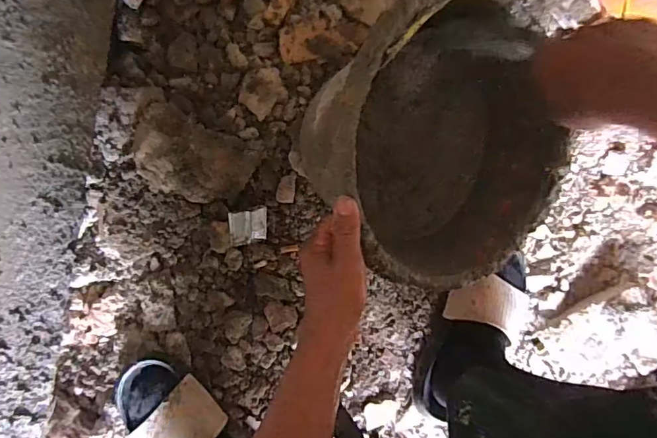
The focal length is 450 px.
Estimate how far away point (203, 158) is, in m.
0.536
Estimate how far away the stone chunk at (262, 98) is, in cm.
58.1
